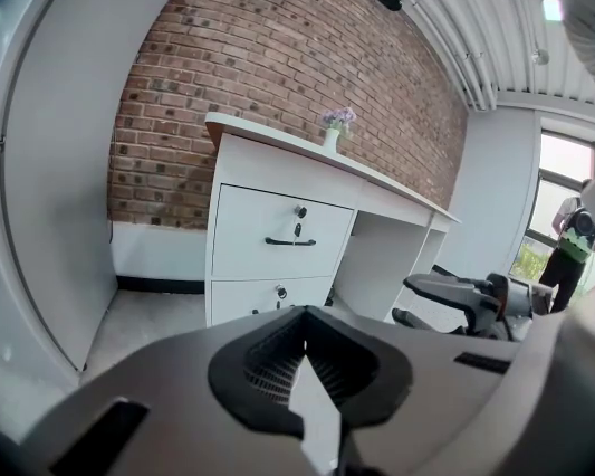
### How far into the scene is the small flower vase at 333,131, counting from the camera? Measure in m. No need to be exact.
about 0.65 m

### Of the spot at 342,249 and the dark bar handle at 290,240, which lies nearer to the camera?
the dark bar handle at 290,240

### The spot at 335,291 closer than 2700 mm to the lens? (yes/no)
yes

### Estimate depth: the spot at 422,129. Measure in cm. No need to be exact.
about 113 cm

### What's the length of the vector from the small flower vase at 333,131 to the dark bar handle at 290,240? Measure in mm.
about 584 mm

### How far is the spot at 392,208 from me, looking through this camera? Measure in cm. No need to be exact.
about 48 cm

